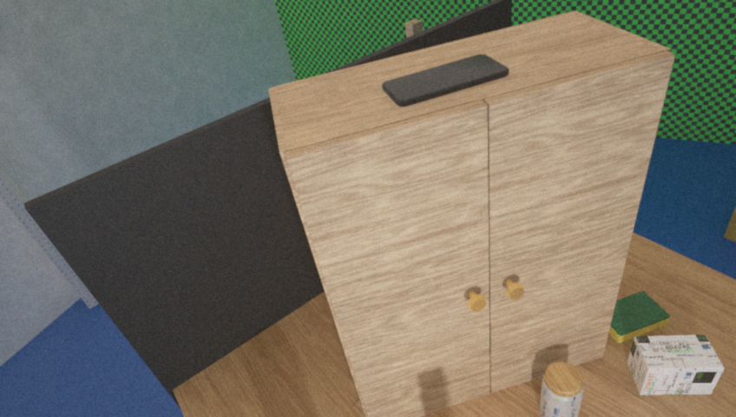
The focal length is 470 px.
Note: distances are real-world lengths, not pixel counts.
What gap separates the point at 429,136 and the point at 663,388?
669 mm

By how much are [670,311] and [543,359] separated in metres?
0.32

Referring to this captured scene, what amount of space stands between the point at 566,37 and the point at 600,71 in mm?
119

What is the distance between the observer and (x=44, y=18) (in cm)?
225.2

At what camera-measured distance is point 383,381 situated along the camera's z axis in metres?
0.79

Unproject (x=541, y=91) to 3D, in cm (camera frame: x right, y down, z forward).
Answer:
(19.6, -13.2, 53.3)

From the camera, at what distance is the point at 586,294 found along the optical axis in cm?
77.9

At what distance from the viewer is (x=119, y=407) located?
203.8cm

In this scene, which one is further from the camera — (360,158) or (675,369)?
(675,369)

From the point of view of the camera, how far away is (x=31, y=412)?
6.861 ft

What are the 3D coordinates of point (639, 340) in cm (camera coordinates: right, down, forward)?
(48.5, 23.5, 83.9)

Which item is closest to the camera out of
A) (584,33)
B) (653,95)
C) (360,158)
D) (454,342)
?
(360,158)

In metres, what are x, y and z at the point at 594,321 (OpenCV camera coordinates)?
(0.400, 0.201, 0.831)

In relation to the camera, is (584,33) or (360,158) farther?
(584,33)

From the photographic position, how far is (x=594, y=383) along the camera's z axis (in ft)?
2.86

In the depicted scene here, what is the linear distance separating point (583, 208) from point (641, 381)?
39.5cm

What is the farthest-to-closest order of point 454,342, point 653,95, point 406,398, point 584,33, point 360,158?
point 406,398 → point 454,342 → point 584,33 → point 653,95 → point 360,158

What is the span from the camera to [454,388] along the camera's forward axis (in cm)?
84.9

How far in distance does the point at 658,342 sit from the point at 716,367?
3.40 inches

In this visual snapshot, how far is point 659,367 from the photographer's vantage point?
793mm

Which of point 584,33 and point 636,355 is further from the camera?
point 636,355

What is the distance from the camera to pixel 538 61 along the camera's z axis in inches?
23.31

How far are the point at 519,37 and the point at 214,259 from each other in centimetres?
68.1
